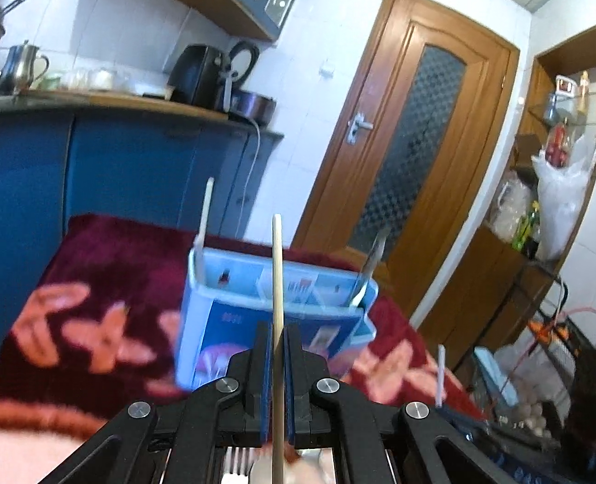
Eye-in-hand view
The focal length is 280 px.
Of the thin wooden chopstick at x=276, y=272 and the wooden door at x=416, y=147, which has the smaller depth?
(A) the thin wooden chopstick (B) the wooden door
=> (A)
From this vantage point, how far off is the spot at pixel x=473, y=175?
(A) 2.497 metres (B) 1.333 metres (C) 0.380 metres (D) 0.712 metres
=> (B)
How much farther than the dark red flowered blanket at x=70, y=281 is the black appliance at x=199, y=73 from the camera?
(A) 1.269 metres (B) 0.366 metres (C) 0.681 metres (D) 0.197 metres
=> (C)
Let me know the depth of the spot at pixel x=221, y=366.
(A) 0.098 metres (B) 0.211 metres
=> (B)
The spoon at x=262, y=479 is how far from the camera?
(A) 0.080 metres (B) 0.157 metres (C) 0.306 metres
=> (B)
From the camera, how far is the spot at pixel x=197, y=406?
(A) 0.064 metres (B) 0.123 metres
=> (A)
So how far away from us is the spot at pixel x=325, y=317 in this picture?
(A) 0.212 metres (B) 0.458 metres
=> (A)
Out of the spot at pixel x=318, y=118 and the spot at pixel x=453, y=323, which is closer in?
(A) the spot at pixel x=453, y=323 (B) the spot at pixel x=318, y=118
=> (A)
